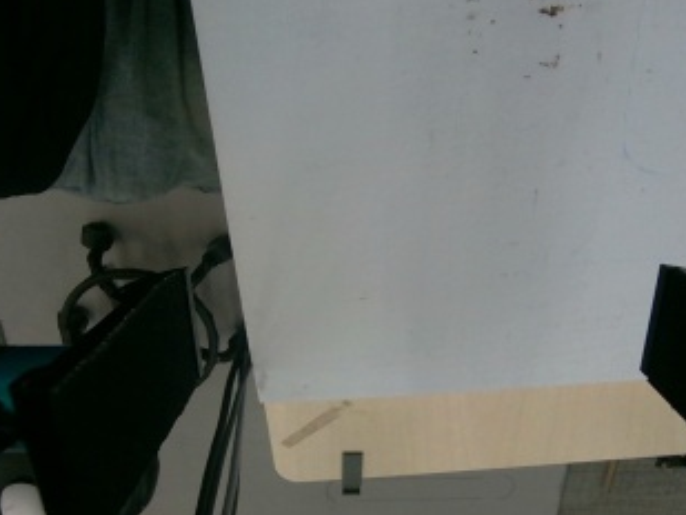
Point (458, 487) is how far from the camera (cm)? 141.3 cm
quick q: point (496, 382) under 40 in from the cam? yes
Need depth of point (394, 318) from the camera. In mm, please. 407 mm
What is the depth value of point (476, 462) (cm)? 49.9 cm
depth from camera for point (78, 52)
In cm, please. 39.7 cm
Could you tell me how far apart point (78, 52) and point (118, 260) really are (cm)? 80.9 cm
